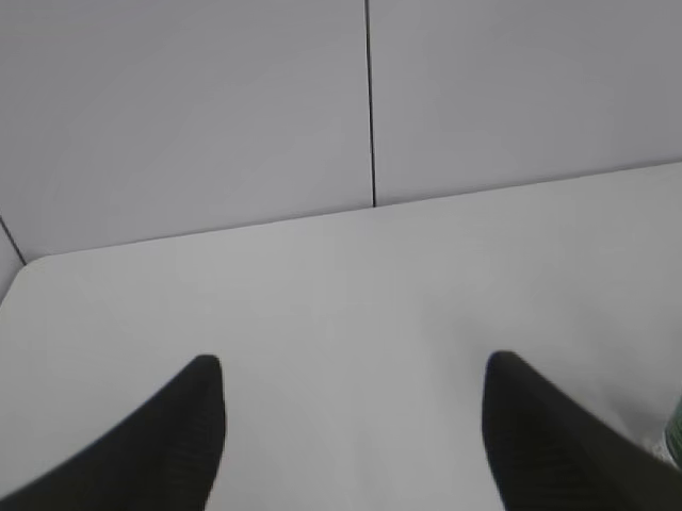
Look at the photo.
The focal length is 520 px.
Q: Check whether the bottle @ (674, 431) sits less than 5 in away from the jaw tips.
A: Nope.
